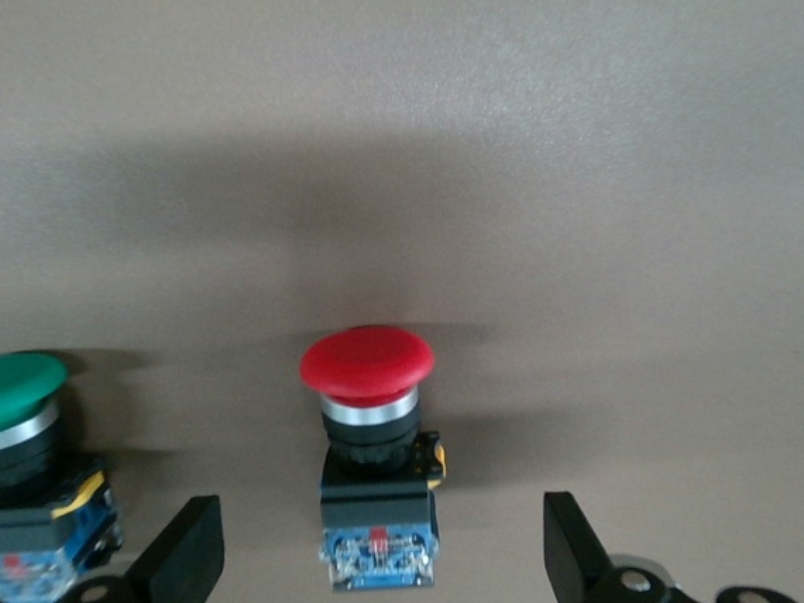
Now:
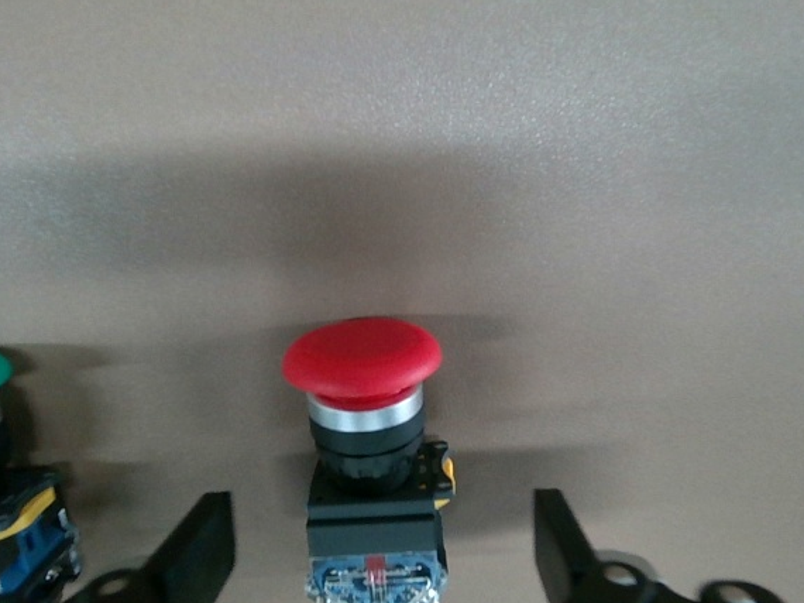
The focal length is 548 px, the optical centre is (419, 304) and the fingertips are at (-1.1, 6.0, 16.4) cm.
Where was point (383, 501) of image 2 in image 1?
[384, 483]
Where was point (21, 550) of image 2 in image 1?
[78, 524]
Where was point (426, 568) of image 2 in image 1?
[421, 538]
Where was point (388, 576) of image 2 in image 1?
[389, 545]
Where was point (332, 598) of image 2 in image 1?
[341, 563]
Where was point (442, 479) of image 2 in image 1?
[434, 464]
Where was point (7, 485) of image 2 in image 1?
[64, 469]
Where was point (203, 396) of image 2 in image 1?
[229, 392]
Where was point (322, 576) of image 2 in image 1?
[333, 545]
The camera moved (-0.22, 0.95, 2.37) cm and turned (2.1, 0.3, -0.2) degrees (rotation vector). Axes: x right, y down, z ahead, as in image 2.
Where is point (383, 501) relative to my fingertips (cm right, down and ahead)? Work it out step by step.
Same point in image 1: (384, 483)
Lens distortion: small
Without the rotation = (384, 483) rotated by (-2.1, -0.3, 0.2) degrees = (380, 505)
Disparity in y = 505 - 501 = 4 px, too small to triangulate
Depth by eye: about 14.1 cm
Right of the camera = (x - centre x) * depth / focal length = (383 - 419) * 14.1 / 548 = -0.9 cm
Down from the camera = (y - centre y) * depth / focal length = (501 - 304) * 14.1 / 548 = 5.1 cm
From the fingertips = (right, down, depth) - fingertips = (-0.9, 5.1, 14.1) - (-1.1, 6.0, 16.4) = (0.2, -0.9, -2.3) cm
Is that point where the fingertips would close? maybe
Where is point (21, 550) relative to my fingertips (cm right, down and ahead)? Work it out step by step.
Same point in image 1: (78, 524)
Lens distortion: small
Without the rotation = (78, 524) rotated by (-2.1, -0.3, 0.2) degrees = (68, 547)
Disparity in x = 68 - 21 = 47 px
Pixels from centre = 68 - 419 = -351 px
Depth = (focal length * move right - pixels from centre * move ahead) / disparity = (548 * (-0.22) - (-351) * 2.37) / 47 = (-120.56 - (-831.87)) / 47 = 711.31 / 47 = 15.1 cm
Right of the camera: about -11.1 cm
Down from the camera: about 6.9 cm
From the fingertips = (right, down, depth) - fingertips = (-11.1, 6.9, 15.1) - (-1.1, 6.0, 16.4) = (-10.0, 0.9, -1.3) cm
Is that point where the fingertips would close? no
